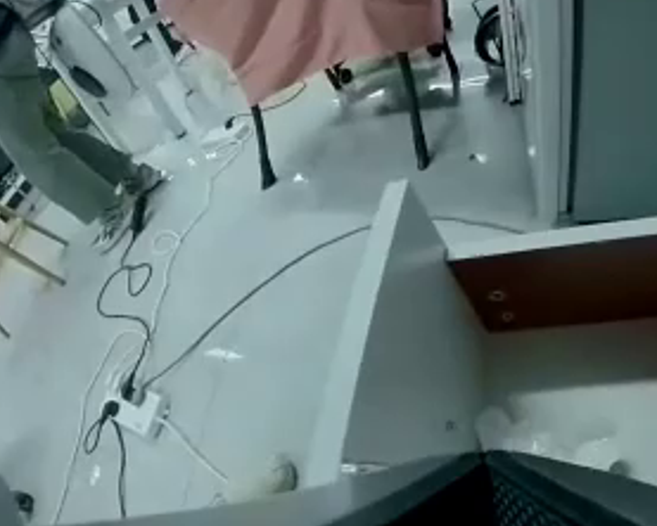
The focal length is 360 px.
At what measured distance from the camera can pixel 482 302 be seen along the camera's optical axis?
0.223 m

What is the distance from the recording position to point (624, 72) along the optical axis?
1.070ft

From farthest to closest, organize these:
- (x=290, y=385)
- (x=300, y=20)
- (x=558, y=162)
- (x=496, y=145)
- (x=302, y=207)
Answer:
(x=302, y=207), (x=496, y=145), (x=300, y=20), (x=290, y=385), (x=558, y=162)

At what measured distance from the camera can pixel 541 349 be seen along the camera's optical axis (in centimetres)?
21.8

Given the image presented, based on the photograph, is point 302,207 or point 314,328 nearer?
point 314,328

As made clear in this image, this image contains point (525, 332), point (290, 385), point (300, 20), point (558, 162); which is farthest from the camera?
point (300, 20)

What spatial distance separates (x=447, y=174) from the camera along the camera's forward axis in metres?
0.851

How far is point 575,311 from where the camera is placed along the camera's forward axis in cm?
19.7

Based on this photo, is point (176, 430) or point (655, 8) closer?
point (655, 8)

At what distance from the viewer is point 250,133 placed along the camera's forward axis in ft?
5.049

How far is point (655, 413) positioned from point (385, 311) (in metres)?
0.186

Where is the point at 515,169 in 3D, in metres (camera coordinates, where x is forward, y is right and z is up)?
(0.753, 0.424, 0.233)

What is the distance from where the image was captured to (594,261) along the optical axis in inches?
6.19

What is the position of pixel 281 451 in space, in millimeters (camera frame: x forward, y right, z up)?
(611, -99, -319)

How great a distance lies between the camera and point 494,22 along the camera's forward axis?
1.014 metres

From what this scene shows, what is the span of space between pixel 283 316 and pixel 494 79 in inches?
40.05

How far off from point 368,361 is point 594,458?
0.163 m

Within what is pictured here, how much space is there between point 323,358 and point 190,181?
111.3 centimetres

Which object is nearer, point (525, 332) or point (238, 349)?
point (525, 332)

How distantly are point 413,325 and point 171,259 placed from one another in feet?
3.796

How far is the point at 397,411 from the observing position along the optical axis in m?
0.140

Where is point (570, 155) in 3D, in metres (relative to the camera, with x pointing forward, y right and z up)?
(0.456, 0.358, 0.180)

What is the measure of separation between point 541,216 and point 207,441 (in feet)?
2.550
